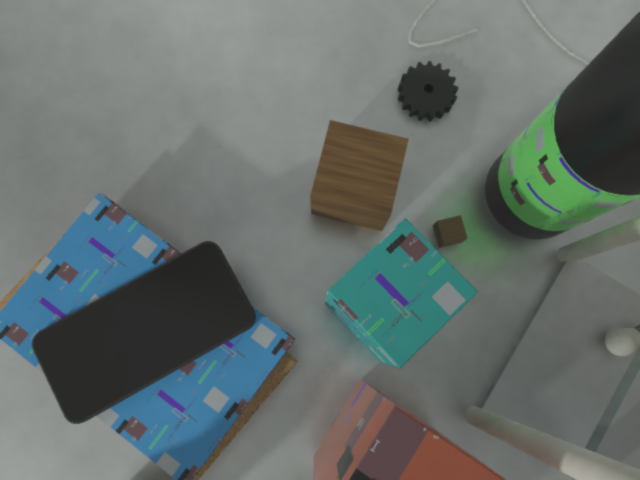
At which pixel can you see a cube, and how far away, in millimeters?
[357,175], 459 millimeters

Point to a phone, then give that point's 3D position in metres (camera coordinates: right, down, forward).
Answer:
[142,332], at (-0.130, 0.068, 0.429)

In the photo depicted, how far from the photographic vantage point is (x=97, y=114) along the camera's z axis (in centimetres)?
53.6

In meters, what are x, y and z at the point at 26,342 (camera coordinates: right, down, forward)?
(-0.219, 0.076, 0.435)

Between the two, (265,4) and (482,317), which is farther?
(265,4)

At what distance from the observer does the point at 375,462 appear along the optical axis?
272 mm

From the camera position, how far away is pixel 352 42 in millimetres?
550

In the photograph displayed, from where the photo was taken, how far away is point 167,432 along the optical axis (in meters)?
0.42

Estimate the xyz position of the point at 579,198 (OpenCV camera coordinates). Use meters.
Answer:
(0.173, -0.028, 0.390)

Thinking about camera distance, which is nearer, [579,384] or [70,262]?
[70,262]

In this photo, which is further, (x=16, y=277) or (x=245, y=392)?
(x=16, y=277)

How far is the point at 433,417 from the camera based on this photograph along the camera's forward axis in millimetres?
490

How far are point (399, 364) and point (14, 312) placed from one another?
0.948 feet

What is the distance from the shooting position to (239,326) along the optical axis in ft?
1.41

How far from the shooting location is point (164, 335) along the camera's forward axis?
0.43m

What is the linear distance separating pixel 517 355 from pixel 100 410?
33.0 cm

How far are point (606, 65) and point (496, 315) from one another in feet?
0.83

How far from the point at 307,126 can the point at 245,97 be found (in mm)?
64

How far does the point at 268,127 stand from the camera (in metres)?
0.53
